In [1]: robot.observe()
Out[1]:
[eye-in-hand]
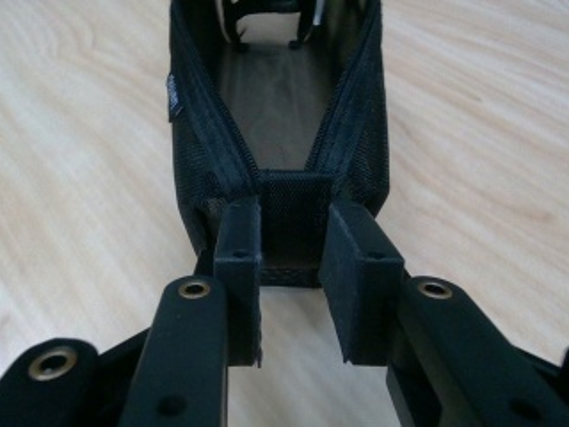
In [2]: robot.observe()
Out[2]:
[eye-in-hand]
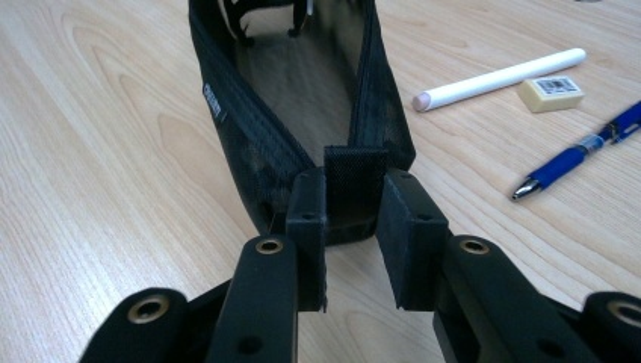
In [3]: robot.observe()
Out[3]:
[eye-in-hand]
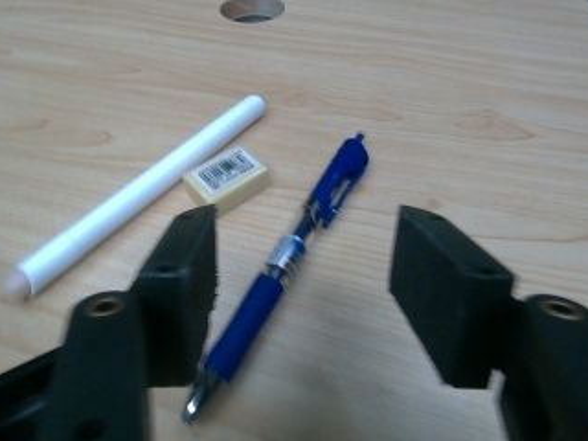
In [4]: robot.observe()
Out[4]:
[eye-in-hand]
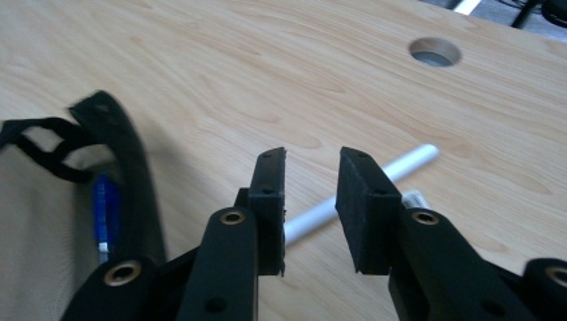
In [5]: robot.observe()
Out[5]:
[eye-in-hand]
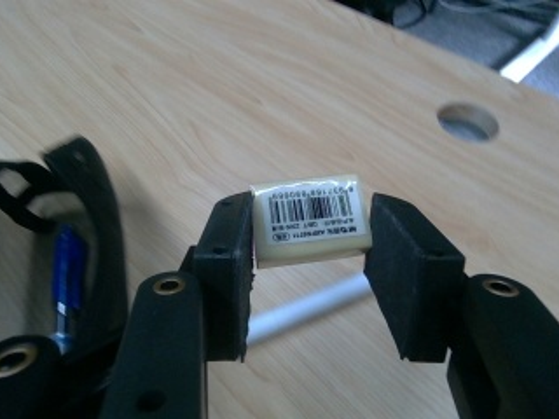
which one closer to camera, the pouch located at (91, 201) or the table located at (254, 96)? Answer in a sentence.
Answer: It looks like the pouch is nearer.
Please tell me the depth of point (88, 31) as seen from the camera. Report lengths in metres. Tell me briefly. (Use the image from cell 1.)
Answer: About 0.284 m.
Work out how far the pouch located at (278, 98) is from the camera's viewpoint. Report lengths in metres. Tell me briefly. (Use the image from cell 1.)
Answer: Depth: 0.239 m.
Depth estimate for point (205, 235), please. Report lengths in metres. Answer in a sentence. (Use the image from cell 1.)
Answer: The camera is 0.112 m from point (205, 235).
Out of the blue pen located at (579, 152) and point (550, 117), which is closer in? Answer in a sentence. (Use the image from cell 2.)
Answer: The blue pen located at (579, 152) is nearer the lens.
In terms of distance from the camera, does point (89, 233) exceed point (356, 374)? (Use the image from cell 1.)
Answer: Yes.
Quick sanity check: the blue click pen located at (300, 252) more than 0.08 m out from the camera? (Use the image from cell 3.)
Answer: Yes.
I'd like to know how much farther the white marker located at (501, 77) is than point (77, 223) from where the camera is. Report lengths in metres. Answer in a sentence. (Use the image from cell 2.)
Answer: It's 0.056 m farther away.
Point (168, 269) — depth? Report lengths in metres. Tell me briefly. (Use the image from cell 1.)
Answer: Roughly 0.166 m.
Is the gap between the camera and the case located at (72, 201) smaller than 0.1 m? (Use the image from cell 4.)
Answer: No.
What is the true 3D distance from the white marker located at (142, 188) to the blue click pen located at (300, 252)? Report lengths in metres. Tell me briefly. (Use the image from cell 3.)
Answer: roughly 0.075 m
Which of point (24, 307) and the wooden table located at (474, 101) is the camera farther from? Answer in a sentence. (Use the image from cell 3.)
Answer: The wooden table located at (474, 101) is more distant.
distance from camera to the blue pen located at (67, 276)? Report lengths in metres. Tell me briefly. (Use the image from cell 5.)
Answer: 0.218 m.
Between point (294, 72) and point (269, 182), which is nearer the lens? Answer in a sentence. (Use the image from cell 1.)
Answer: Point (269, 182) is in front.
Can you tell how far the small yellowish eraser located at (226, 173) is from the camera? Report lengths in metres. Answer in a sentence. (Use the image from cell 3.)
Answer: The camera is 0.175 m from the small yellowish eraser located at (226, 173).
